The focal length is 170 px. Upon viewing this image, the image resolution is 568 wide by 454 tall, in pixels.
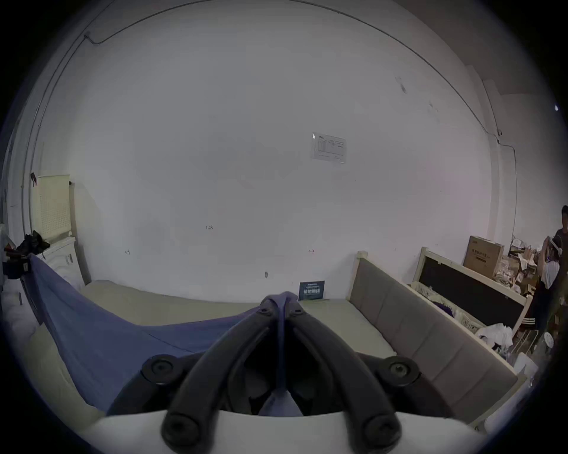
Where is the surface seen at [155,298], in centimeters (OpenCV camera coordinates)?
(-82.6, 45.9, 81.2)

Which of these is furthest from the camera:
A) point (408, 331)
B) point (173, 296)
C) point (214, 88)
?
point (173, 296)

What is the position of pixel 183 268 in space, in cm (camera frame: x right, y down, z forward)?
(-61.4, 25.0, 88.7)

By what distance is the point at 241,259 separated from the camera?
94.4 cm

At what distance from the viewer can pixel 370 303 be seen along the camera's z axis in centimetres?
80.0

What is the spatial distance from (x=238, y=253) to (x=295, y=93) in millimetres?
1015

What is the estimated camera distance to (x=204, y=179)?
822mm

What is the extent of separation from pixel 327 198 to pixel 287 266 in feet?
1.547

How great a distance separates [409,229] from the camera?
1.135 meters

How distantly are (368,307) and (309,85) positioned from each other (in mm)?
1379

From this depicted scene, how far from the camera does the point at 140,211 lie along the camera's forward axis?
77.6 cm

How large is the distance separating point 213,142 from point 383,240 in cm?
128.4

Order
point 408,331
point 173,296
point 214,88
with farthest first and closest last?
point 173,296
point 214,88
point 408,331

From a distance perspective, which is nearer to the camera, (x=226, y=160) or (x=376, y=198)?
(x=226, y=160)

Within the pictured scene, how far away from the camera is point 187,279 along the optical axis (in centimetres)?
90.3

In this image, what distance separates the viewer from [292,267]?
1010 mm

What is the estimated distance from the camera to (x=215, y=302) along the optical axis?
92.3 cm

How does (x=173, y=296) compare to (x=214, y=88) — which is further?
(x=173, y=296)

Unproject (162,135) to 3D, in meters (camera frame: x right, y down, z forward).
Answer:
(-0.708, -0.538, 0.714)

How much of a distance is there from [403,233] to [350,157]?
75.9cm

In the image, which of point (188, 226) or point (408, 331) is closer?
point (408, 331)

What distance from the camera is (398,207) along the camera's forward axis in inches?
42.11

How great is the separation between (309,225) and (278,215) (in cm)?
19.3
